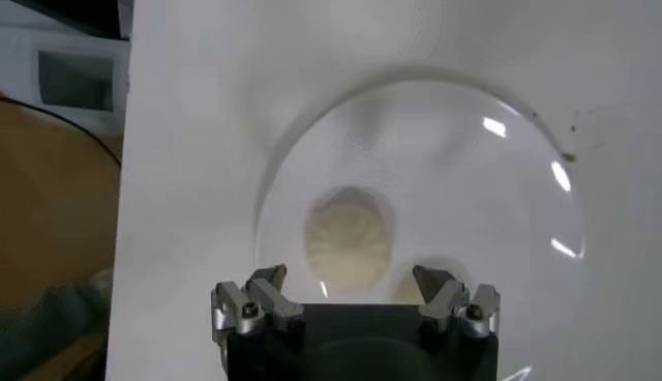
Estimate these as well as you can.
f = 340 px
The range from the camera to point (359, 259) is 32.6 cm.
The estimated depth of point (420, 109) from the camera is 30.7 cm.
Point (538, 31) has a depth from the camera of 33.2 cm.
In the real scene, point (360, 173) and point (637, 206) are separated by 29.1 cm, point to point.
From point (476, 276) to point (359, 259) it is 11.9 cm.
The camera sees point (637, 206) at a depth of 34.6 cm.
Measured point to point, point (375, 294) and point (420, 109) are 18.0 cm apart.
